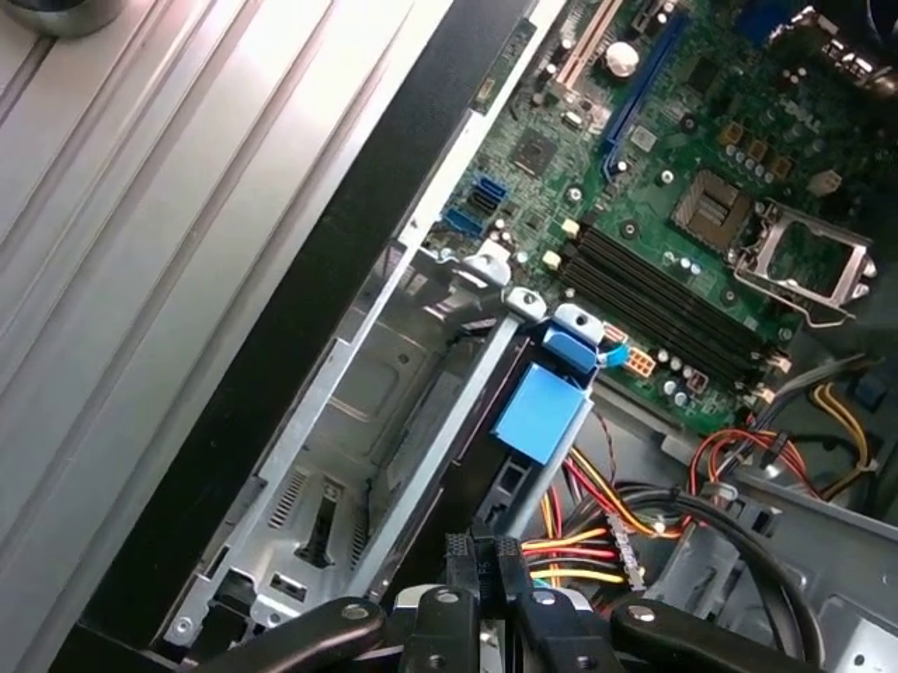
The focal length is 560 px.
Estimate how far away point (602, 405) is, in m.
0.33
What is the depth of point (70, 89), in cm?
30.1
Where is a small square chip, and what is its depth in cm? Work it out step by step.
Location: (535, 153)
Edges: (523, 170), (543, 137)
Size in pixels = sqrt((543 - 523)^2 + (170 - 137)^2) = 39 px
Actual size: about 2.3 cm
Depth = focal length * actual size / size in pixels = 560 * 2.3 / 39 = 33.0 cm
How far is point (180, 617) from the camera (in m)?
0.15
